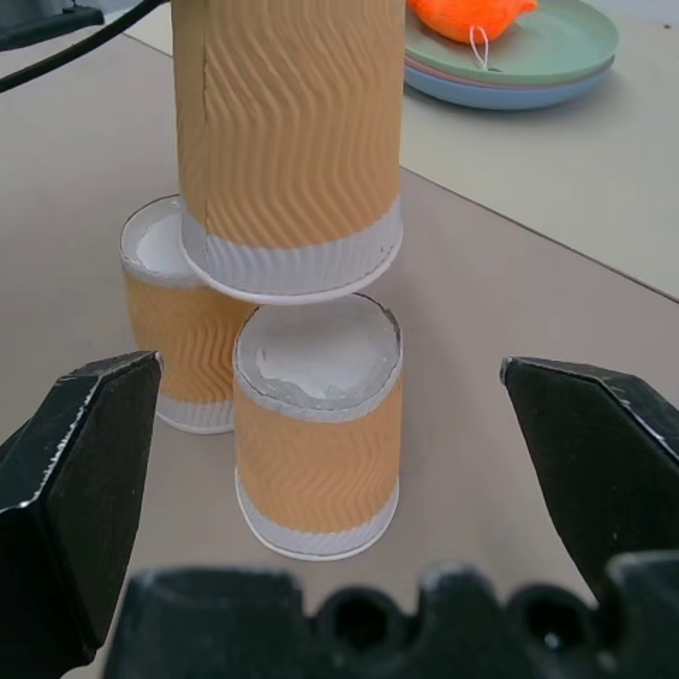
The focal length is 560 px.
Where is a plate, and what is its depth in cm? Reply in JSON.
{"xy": [449, 91], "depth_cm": 42.2}
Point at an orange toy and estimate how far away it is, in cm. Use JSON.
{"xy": [446, 24], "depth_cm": 46.4}
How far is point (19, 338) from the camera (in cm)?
28.9
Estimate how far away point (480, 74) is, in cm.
40.5
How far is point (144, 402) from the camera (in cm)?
8.8
